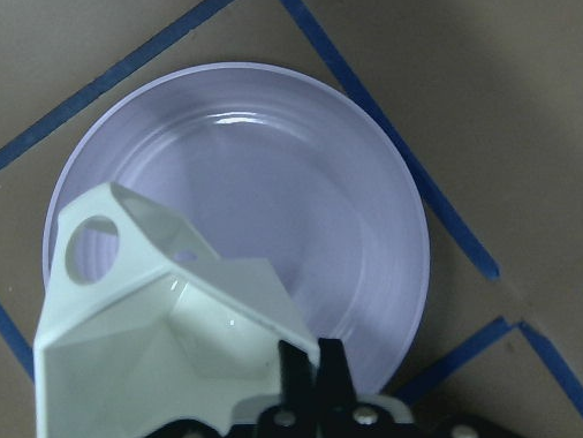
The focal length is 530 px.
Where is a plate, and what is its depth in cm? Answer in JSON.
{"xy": [278, 167], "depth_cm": 29.6}
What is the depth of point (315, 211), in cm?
29.5
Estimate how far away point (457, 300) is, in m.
0.295
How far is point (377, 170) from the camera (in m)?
0.284
